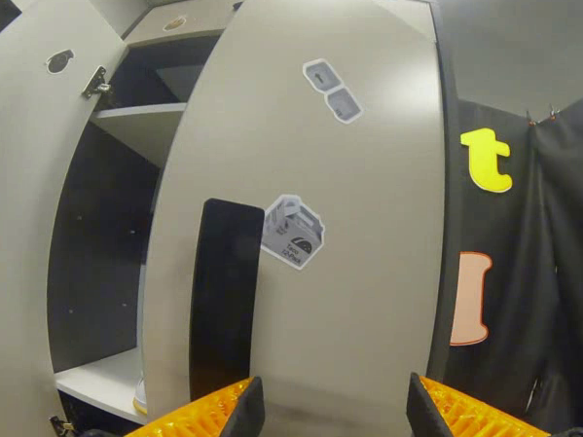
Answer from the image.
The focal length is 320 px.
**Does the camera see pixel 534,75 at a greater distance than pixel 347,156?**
yes

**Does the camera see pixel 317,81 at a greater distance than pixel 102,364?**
no

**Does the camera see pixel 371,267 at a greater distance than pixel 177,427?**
yes

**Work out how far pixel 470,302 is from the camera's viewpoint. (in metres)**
0.776 m

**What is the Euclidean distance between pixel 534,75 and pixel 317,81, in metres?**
1.155 m

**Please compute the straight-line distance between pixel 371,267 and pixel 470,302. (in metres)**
0.723 m

